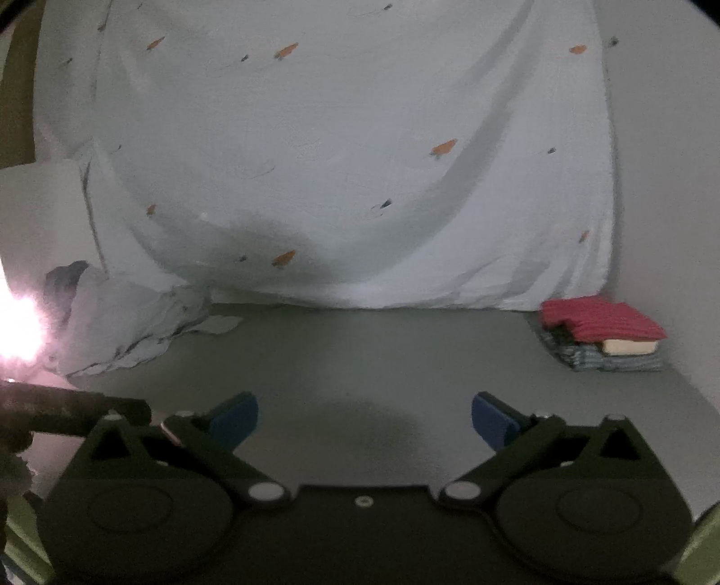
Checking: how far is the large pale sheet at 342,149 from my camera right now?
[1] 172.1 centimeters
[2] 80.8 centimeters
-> 2
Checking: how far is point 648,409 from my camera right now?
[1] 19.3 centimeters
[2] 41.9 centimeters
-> 2
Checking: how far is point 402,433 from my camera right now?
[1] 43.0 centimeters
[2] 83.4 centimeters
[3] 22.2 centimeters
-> 1
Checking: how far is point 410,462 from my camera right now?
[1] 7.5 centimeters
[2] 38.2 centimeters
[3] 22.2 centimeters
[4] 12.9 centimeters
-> 2
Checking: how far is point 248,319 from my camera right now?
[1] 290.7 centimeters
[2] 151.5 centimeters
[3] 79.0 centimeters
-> 3
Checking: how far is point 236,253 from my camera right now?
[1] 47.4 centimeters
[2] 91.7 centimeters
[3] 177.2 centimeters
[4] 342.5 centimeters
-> 2
